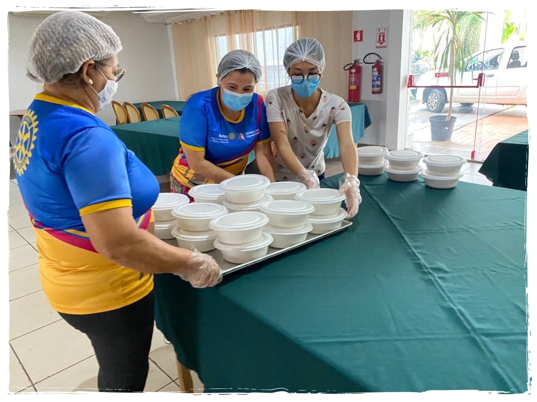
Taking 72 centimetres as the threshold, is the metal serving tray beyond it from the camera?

Yes

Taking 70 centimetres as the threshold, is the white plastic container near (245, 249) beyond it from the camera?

Yes

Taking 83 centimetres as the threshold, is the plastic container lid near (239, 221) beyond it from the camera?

Yes

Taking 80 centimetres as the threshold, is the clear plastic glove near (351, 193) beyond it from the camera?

Yes

